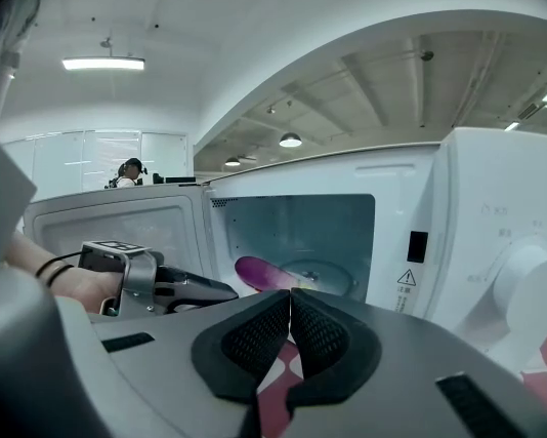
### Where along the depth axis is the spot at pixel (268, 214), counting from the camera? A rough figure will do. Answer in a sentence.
From the lens, the spot at pixel (268, 214) is about 43 cm away.

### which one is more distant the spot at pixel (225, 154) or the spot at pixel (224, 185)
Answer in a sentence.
Between the spot at pixel (225, 154) and the spot at pixel (224, 185), the greater distance from the camera belongs to the spot at pixel (225, 154).

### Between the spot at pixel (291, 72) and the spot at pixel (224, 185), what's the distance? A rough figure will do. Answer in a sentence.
The spot at pixel (224, 185) lies at a distance from the spot at pixel (291, 72) of about 160 cm.

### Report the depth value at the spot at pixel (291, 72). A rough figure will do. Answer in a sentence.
The estimated depth of the spot at pixel (291, 72) from the camera is 111 cm.

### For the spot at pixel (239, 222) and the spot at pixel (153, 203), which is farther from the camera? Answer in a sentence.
Of the spot at pixel (239, 222) and the spot at pixel (153, 203), the one farther from the camera is the spot at pixel (239, 222).

